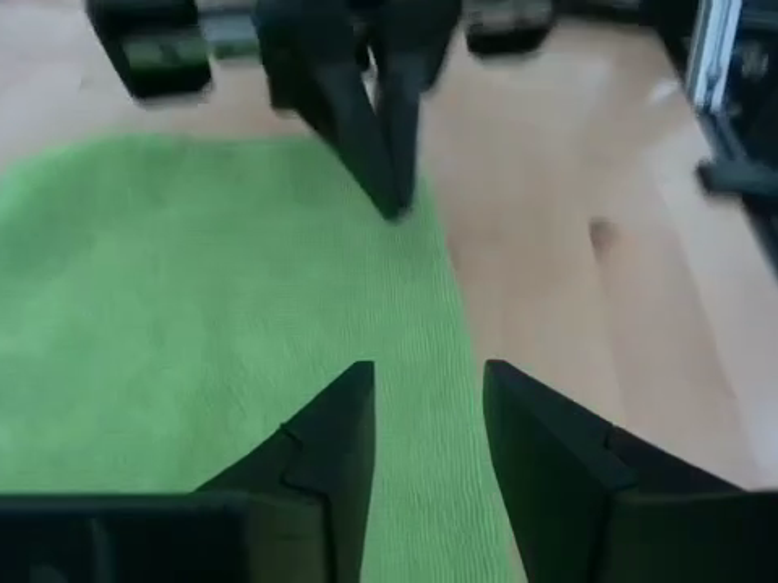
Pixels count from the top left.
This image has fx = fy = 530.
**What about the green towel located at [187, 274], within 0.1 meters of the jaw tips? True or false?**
False.

